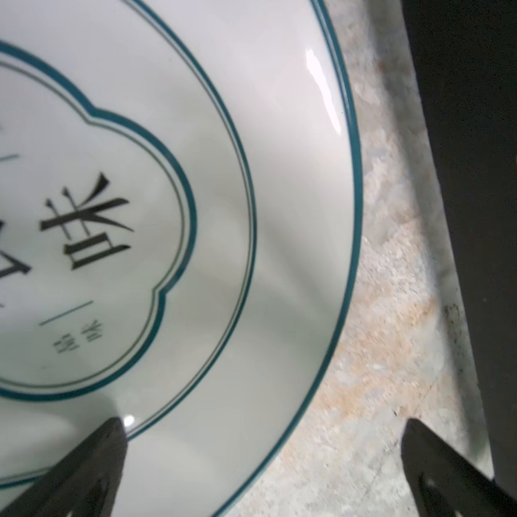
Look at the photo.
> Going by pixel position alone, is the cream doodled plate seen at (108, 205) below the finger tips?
No.
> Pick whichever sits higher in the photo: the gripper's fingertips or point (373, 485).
The gripper's fingertips.
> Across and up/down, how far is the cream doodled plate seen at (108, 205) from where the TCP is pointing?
Left: 1.8 inches, up: 2.5 inches.
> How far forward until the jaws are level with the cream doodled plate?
1.1 inches.
